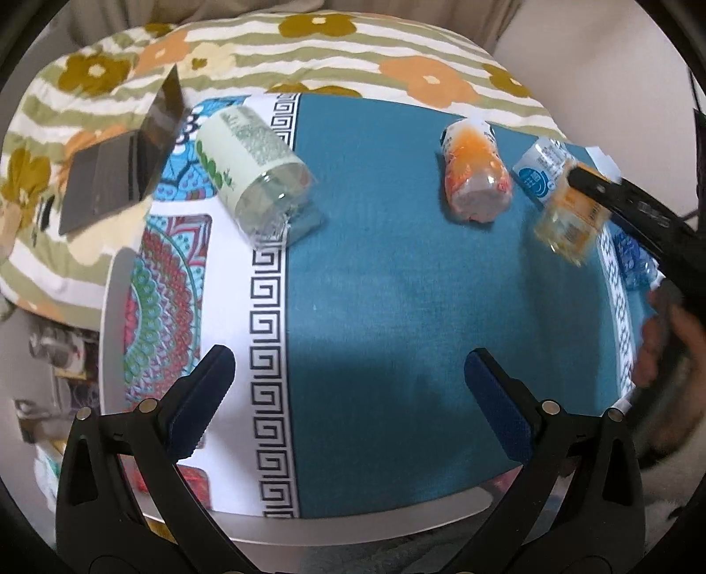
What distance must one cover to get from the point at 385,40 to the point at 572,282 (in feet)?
2.87

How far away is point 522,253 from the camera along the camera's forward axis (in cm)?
23.1

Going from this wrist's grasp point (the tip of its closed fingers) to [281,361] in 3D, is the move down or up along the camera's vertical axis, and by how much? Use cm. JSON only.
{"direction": "down", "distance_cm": 2.6}

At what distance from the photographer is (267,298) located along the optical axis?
7.30 inches

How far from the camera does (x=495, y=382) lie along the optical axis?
82mm

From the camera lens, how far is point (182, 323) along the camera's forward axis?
0.553 ft

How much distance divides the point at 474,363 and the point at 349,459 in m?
0.12

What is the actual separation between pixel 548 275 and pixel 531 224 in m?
0.06

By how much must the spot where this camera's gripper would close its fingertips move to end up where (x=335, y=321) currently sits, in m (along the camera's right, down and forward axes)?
(-0.010, 0.000, 0.057)

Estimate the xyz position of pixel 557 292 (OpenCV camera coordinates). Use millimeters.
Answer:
(215, 22, 223)

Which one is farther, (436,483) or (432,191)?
(432,191)

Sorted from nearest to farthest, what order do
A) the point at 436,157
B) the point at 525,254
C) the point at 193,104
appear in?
the point at 525,254, the point at 436,157, the point at 193,104

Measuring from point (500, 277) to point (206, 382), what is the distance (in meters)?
0.23

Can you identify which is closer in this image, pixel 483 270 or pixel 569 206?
pixel 569 206

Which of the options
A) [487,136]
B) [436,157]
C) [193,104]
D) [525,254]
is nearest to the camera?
[487,136]

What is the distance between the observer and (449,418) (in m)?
0.17

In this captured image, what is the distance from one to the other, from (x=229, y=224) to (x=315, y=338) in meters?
0.11

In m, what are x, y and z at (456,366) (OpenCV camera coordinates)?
(0.081, 0.072, 0.187)

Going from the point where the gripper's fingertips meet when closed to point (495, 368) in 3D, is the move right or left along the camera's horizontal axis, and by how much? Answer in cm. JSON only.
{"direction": "right", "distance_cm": 5.6}

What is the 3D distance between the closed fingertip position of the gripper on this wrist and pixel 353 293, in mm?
68

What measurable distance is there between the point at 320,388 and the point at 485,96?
86.7cm

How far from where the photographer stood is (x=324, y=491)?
0.470 feet

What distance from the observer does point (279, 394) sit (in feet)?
0.54

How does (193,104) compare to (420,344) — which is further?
(193,104)

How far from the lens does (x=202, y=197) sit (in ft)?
0.66

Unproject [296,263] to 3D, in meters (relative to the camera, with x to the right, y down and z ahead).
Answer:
(-0.040, -0.006, 0.197)

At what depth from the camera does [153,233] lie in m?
0.18
